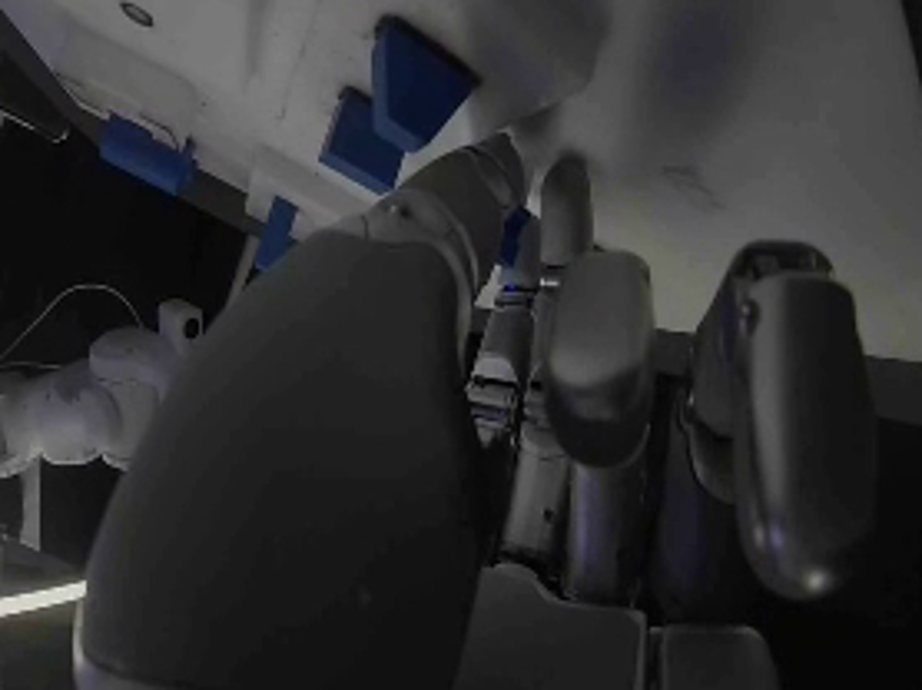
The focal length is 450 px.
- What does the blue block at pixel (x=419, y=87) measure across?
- 1.8cm
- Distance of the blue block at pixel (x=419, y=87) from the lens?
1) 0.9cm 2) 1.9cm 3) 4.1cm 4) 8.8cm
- 4)
